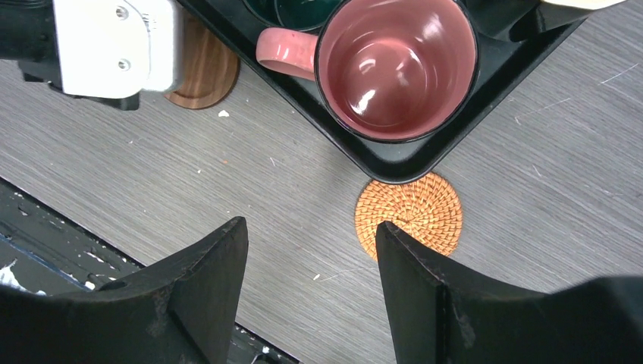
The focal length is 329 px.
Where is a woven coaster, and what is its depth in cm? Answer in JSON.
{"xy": [409, 215], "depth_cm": 30.2}
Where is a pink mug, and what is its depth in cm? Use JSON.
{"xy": [398, 64], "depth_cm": 27.8}
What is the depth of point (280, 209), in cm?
32.5
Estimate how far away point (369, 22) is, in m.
0.21
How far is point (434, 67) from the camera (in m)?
0.26
